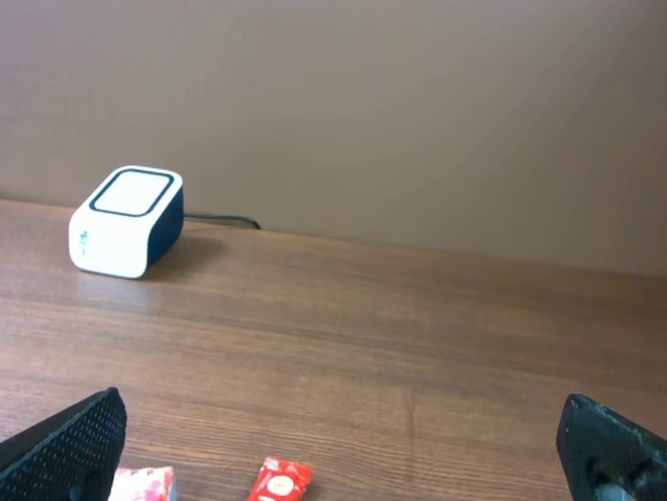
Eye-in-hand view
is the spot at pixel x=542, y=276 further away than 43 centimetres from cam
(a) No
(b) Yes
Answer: b
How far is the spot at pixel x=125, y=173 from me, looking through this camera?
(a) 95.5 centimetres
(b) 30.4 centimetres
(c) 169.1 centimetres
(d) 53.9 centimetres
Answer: d
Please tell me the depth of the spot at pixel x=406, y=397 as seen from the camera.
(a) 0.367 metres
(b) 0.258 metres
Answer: a
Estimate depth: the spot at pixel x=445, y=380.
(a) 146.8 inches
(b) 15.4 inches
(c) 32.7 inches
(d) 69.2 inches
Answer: b
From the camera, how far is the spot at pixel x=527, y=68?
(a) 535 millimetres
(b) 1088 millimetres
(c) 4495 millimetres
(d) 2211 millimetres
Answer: a
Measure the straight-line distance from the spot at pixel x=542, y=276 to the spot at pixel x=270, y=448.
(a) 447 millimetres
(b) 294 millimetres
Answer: a
